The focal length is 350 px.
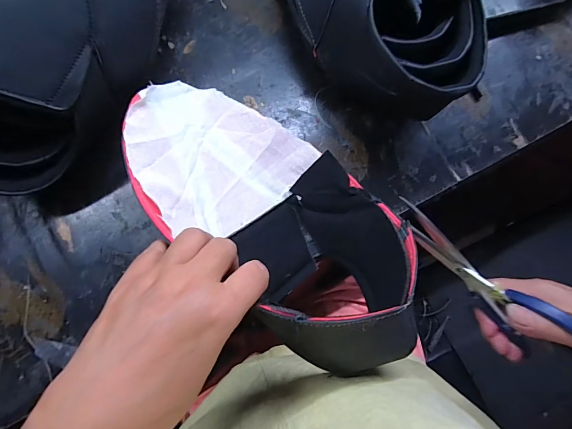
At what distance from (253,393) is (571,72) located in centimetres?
50.5

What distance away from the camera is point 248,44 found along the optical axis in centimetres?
39.6

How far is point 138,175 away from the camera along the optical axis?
0.268 metres

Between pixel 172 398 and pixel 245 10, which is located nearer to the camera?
pixel 172 398

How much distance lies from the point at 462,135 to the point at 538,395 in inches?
42.10

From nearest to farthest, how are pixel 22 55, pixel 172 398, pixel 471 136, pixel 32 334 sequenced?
pixel 172 398 → pixel 22 55 → pixel 32 334 → pixel 471 136

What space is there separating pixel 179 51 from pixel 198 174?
16.5 centimetres

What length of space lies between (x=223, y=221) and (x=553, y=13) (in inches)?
18.67

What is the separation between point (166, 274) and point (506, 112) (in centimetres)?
40.9

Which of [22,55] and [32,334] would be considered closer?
[22,55]

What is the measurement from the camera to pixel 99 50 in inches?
10.96

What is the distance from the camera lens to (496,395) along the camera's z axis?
1.114 m

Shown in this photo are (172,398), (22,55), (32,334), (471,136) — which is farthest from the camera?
(471,136)

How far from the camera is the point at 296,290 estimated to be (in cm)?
49.1

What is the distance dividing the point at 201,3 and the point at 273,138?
0.198 m

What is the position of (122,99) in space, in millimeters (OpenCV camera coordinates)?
(-149, -105, 315)

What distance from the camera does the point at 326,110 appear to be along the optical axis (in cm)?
38.5

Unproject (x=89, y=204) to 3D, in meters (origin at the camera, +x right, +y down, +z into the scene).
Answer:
(-0.198, -0.010, 0.349)

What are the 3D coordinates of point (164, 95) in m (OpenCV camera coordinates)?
(-0.115, -0.112, 0.327)

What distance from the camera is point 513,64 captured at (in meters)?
0.411

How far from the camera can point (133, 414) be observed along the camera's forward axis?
163 mm

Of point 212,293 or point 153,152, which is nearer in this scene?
point 212,293

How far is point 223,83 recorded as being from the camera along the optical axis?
0.383 m
